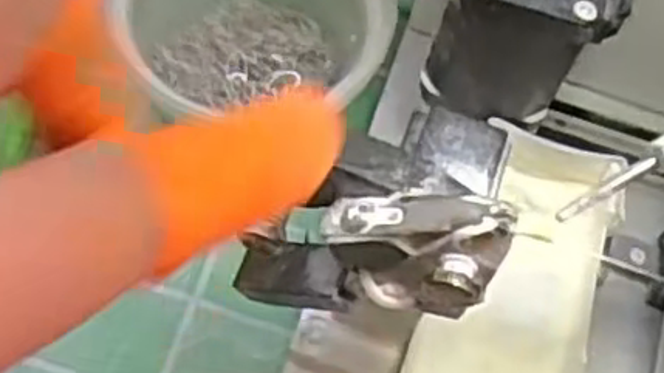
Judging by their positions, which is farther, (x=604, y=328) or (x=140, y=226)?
(x=604, y=328)

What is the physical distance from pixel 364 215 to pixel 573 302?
135 millimetres

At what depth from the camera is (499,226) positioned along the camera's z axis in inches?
7.72

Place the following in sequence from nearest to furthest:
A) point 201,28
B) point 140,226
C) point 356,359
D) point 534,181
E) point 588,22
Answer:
point 140,226 < point 588,22 < point 356,359 < point 534,181 < point 201,28

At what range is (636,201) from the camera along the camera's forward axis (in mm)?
358

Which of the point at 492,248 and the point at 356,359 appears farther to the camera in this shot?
the point at 356,359

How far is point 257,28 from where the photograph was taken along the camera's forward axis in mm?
377

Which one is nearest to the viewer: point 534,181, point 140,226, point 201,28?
point 140,226

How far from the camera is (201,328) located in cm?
33.4

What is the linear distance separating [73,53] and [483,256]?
3.80 inches

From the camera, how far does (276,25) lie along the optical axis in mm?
379

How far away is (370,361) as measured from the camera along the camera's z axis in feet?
0.995

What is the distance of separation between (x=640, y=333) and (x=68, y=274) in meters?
0.254

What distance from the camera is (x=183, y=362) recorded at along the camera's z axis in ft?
1.076

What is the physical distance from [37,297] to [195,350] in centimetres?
21.7

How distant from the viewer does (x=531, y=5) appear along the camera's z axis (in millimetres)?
273

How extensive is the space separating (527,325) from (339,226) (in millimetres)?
127

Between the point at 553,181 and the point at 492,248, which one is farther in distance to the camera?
the point at 553,181

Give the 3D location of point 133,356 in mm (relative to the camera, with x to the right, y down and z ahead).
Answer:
(-66, 57, 323)

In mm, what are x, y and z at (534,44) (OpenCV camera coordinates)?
(58, -41, 286)

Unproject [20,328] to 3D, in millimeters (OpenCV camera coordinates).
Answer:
(-38, 17, 117)

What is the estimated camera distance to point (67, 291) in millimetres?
122
